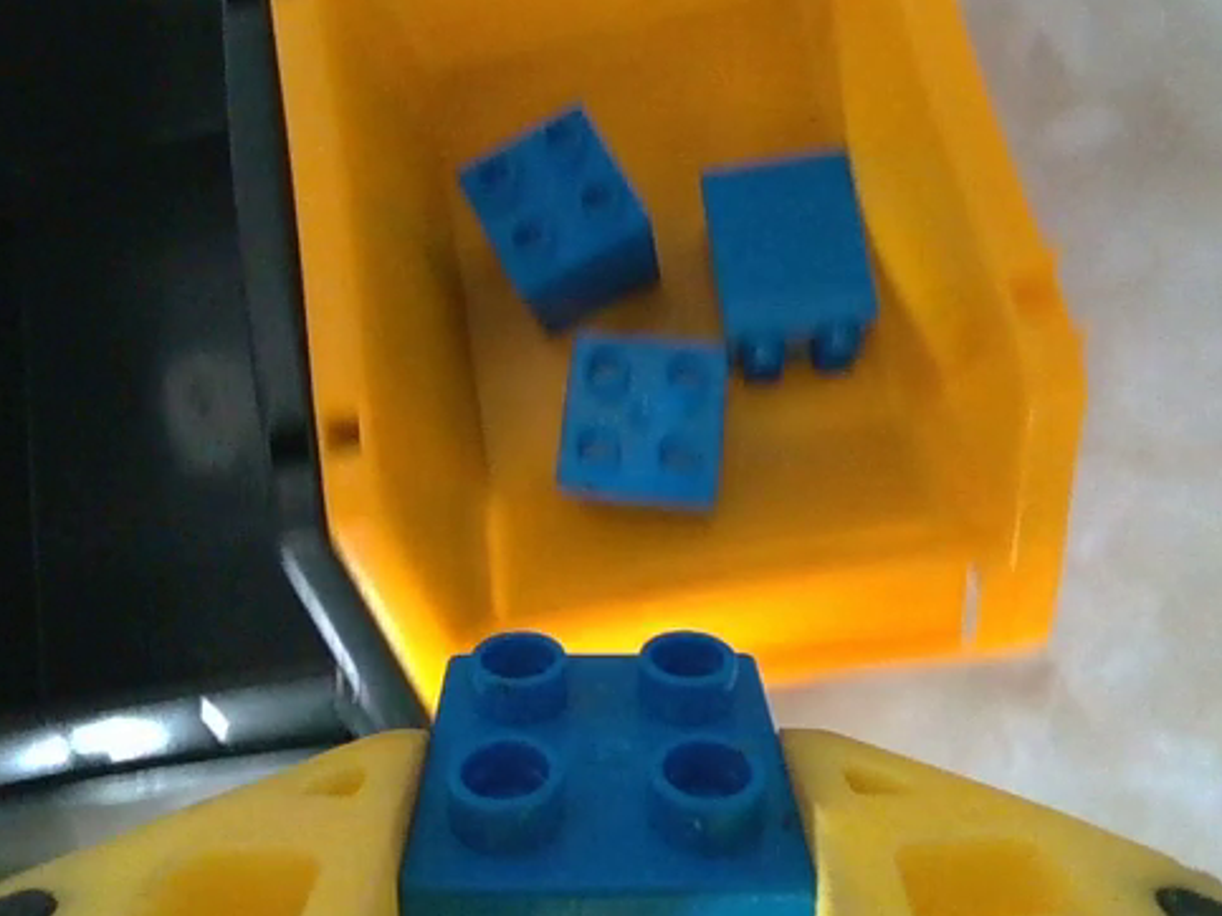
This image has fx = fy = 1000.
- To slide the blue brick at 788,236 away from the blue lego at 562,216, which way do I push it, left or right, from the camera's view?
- right
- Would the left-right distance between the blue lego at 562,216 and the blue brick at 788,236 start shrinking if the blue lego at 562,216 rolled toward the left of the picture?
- no
